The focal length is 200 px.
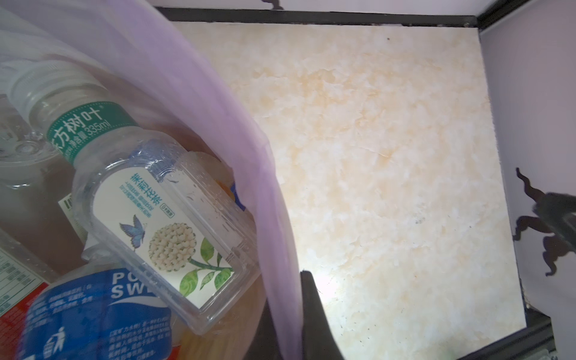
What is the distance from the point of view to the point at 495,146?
19.61 inches

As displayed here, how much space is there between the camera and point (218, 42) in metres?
0.363

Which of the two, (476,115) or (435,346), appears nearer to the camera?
(435,346)

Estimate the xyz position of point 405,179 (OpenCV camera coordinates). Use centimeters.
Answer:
(24.7, 1.7, 43.5)

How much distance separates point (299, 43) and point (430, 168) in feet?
1.241

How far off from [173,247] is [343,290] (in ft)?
1.152

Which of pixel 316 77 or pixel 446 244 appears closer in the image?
pixel 316 77

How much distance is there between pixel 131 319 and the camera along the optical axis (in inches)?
5.44

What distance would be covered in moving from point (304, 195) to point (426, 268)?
0.311m

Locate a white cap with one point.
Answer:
[49,86]

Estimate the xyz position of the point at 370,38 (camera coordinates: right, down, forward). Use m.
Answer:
(0.171, -0.268, 0.435)

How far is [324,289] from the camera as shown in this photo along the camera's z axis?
14.98 inches

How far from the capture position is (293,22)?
0.407 metres

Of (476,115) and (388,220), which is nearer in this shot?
(388,220)

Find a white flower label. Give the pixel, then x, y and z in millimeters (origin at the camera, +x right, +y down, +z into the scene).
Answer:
(162, 230), at (-89, 38, 139)

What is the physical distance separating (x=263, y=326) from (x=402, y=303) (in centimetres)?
47.5

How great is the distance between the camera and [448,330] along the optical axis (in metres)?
0.438

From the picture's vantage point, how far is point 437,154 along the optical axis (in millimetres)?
457

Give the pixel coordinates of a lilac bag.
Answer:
[218, 103]

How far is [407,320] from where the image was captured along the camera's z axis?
0.417 m
